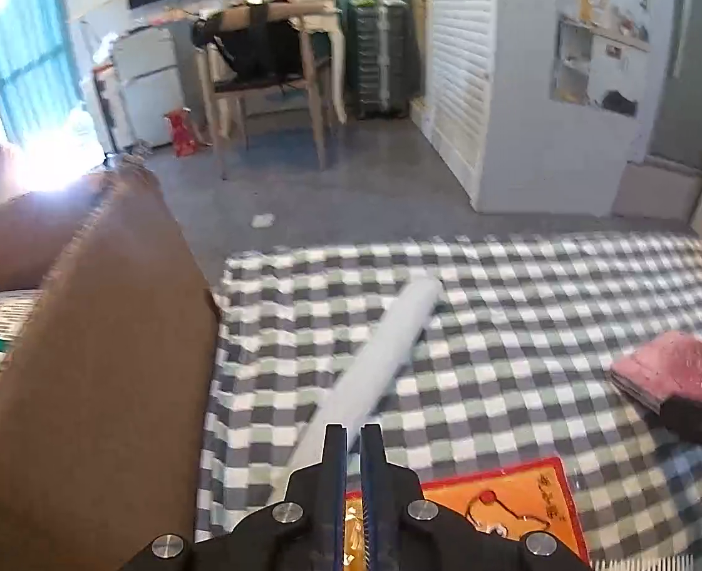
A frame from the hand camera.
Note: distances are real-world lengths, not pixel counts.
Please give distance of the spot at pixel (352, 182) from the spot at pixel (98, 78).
1.8 m
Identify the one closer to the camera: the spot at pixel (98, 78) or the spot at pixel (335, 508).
the spot at pixel (335, 508)
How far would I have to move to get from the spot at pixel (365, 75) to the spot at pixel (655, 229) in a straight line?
1.6 m
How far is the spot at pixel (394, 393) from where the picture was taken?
0.2 m
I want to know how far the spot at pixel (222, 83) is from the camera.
1.4 m
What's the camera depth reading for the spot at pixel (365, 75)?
1.9 m
